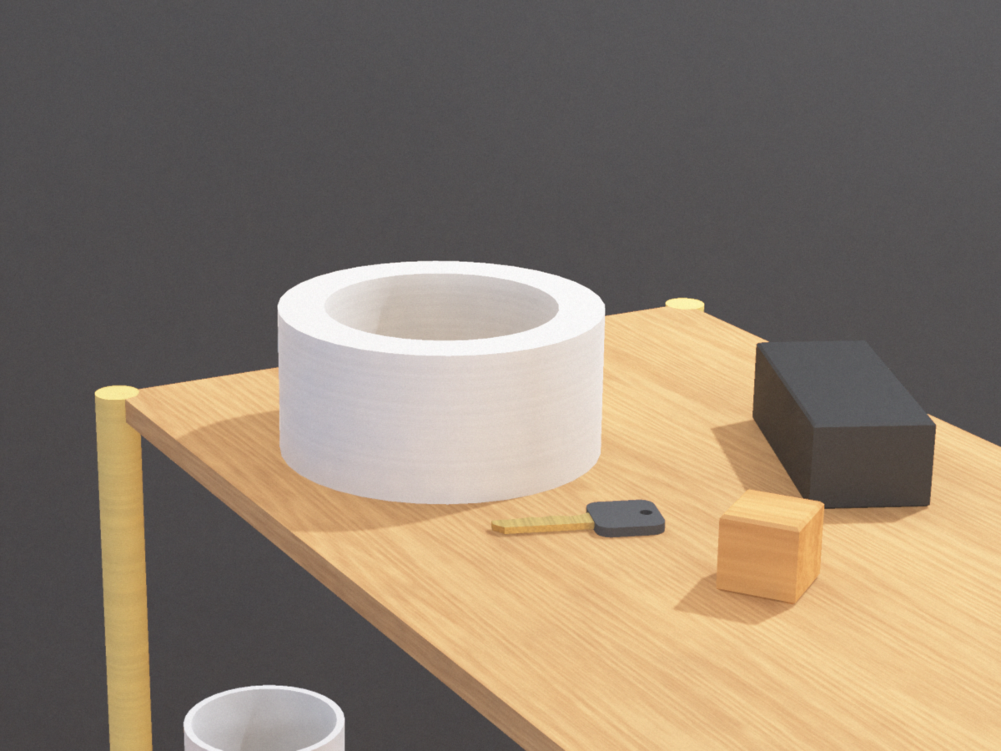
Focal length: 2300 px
The z-distance from the camera to the key located at column 595, row 519 is 688mm.
From the camera's viewpoint, the closer of the block located at column 770, row 546 and the spot at pixel column 254, row 714 is the block located at column 770, row 546.
From where the picture was taken, the box located at column 843, row 425 is about 699mm away.
Of the spot at pixel column 274, row 25 and the spot at pixel column 611, row 652, the one nearer the lens is the spot at pixel column 611, row 652.
In terms of distance to the camera, between the spot at pixel column 628, row 738 and the spot at pixel column 389, row 359 the larger belongs to the spot at pixel column 389, row 359.
The box located at column 843, row 425 and the key located at column 595, row 519 sit about 82mm from each other.
The spot at pixel column 428, row 242 sits 1285mm from the camera.
